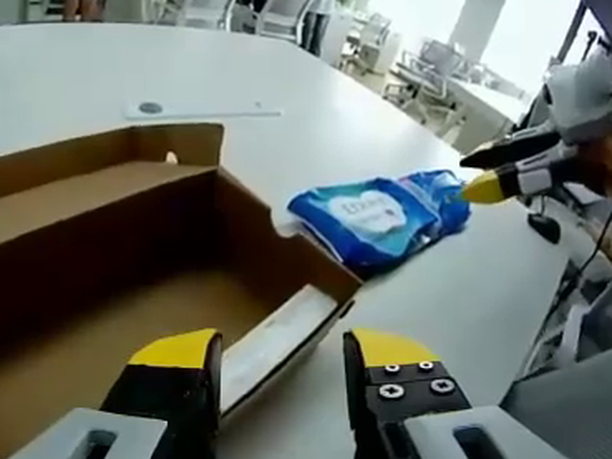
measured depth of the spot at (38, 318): 20.4 centimeters
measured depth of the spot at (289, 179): 46.7 centimeters
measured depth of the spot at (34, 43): 53.2 centimeters
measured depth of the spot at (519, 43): 345.6 centimeters
